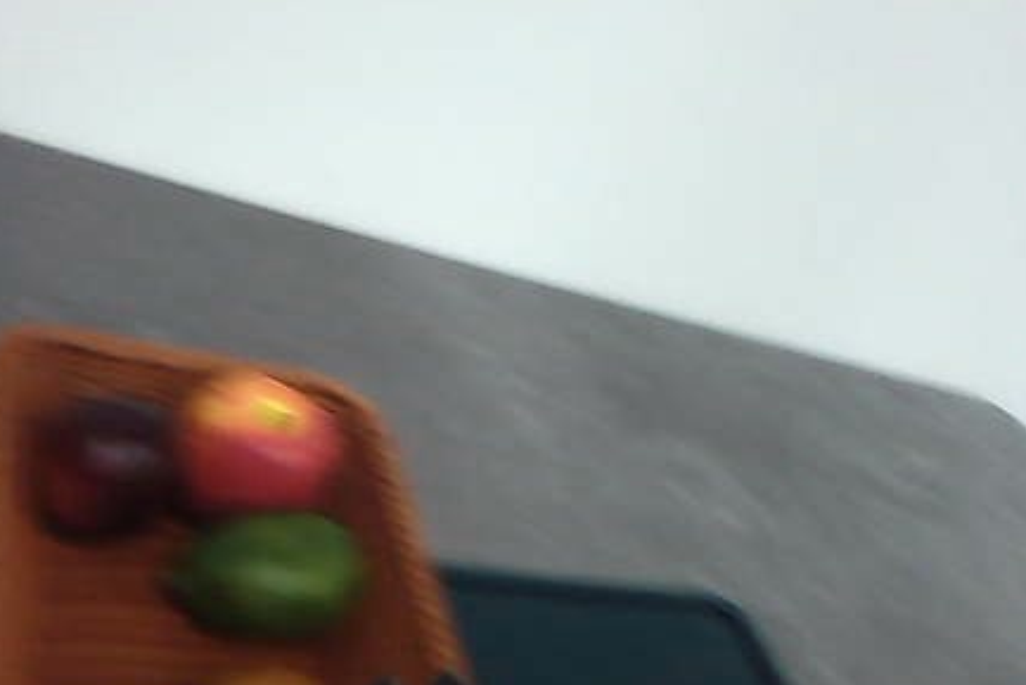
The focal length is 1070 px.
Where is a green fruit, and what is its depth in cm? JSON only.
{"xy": [271, 572], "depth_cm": 44.5}
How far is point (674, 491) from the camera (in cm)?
75.3
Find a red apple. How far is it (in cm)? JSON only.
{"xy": [261, 442], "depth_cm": 47.4}
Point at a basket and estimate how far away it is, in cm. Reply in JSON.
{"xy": [48, 664], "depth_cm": 42.0}
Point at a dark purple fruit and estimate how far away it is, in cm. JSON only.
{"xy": [98, 461], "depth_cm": 44.6}
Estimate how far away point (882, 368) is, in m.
1.113
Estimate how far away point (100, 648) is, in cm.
43.7
